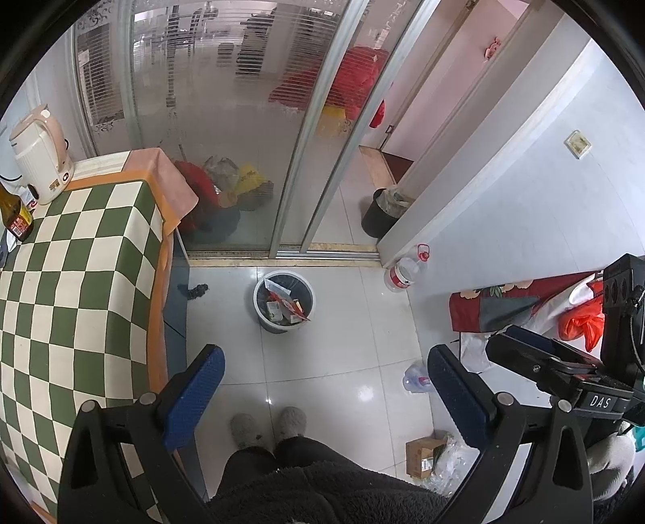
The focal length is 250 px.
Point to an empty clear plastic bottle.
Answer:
(415, 379)

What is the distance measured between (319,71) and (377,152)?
193.7 centimetres

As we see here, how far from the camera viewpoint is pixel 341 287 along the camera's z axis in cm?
135.9

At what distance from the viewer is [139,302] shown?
1.408 feet

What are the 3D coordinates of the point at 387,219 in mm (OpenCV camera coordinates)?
(387, -312, 1421)

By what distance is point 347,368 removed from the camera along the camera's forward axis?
3.777ft

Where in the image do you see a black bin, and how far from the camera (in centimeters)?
(379,214), 142.7 centimeters

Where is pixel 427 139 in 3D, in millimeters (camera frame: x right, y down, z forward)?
(1034, -1313, 2038)

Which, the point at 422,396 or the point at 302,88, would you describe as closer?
the point at 302,88

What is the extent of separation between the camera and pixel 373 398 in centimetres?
111.5

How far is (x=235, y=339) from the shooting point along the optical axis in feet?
3.426

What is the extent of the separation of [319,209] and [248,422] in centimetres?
96.7

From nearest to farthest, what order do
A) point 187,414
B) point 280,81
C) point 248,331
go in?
point 187,414 < point 280,81 < point 248,331

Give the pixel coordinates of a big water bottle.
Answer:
(405, 272)

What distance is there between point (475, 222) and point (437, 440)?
1.109 meters

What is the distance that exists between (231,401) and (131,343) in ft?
2.204

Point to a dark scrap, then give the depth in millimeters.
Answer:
(198, 290), 1069 millimeters

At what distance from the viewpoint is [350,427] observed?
1012mm

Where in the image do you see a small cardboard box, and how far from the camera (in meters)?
(425, 458), 0.861 meters

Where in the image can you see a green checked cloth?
[81,282]

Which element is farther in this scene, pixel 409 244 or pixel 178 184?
pixel 409 244

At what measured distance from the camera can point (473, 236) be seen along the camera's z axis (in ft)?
3.200

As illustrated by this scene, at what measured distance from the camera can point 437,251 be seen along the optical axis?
121.1cm
